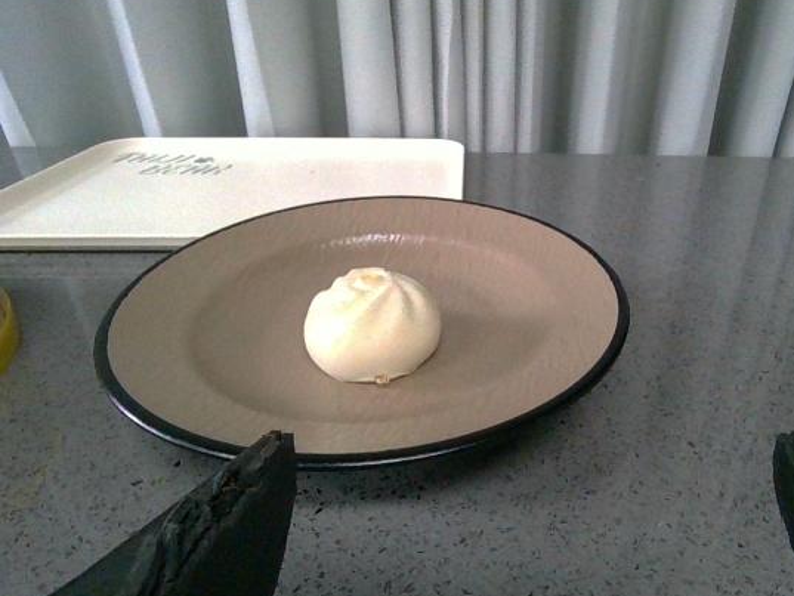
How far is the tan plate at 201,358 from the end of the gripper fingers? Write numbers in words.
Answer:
one hundred ninety-five millimetres
